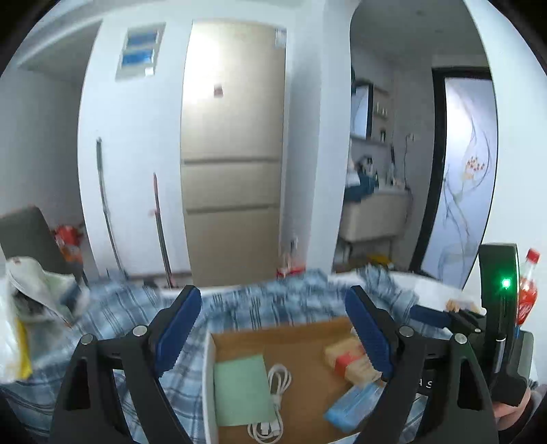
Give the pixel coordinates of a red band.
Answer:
(342, 364)

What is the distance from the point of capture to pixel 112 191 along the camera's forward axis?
3.944ft

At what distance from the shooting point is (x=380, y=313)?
8.3cm

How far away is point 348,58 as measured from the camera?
39.42 inches

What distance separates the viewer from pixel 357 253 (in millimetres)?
2146

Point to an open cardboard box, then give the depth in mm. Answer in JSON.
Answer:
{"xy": [294, 333], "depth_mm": 288}

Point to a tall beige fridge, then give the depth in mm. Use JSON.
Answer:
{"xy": [232, 147], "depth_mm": 958}

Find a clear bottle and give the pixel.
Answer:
(528,287)

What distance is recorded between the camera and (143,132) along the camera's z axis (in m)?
1.151

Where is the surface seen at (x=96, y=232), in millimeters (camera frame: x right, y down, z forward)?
(-1417, 16, 1234)

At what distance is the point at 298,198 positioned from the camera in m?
1.497

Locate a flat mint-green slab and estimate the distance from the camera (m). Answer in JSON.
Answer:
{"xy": [241, 392], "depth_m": 0.195}

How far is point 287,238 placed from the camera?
1.742 meters

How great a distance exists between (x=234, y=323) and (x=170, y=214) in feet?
4.351

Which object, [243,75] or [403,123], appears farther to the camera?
[403,123]

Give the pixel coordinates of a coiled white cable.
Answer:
[276, 398]

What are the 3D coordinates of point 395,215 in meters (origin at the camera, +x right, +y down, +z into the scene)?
(1.057, -0.131, 1.600)

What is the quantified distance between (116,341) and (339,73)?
5.022ft

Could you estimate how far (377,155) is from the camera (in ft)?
6.117

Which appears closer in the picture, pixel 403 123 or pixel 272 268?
pixel 272 268

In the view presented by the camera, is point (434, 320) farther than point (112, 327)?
No

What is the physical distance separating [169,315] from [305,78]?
1590mm

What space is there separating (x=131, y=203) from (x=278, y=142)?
3.746 ft
